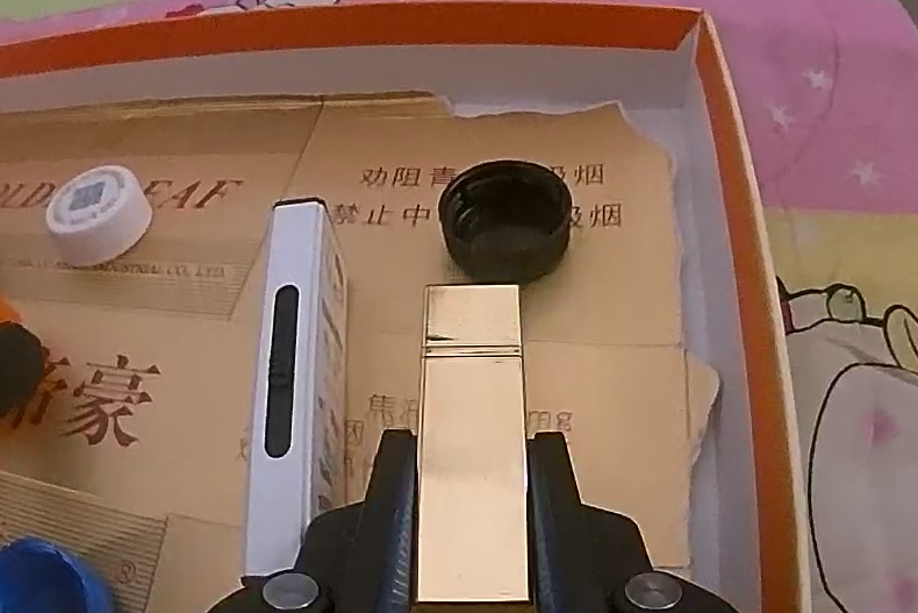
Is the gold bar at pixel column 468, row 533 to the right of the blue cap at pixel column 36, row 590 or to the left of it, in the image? Right.
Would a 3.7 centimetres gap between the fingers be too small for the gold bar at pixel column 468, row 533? No.
